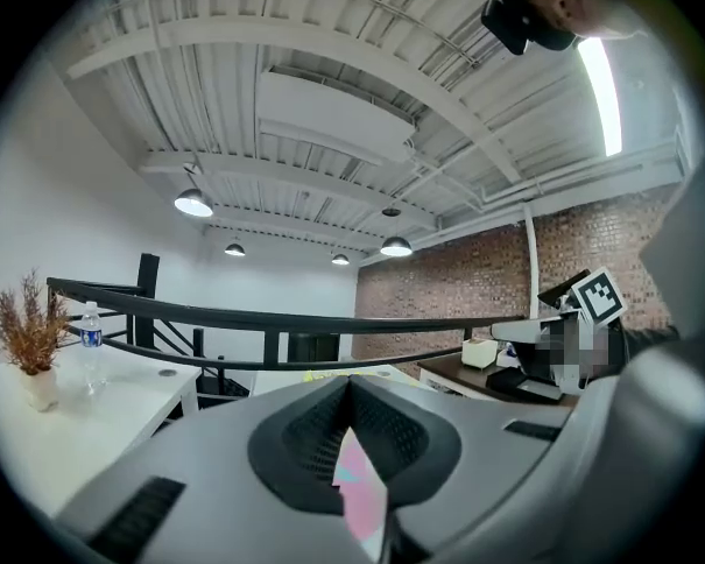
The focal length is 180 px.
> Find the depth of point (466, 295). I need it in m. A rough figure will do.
2.84 metres.
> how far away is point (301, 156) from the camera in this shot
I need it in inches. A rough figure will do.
Somewhere near 86 inches.
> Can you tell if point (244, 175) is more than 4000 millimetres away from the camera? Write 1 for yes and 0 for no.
0
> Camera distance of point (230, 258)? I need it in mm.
Depth: 4575 millimetres.
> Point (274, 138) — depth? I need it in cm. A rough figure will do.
It's about 179 centimetres away.
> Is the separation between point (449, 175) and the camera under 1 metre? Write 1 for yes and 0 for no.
0
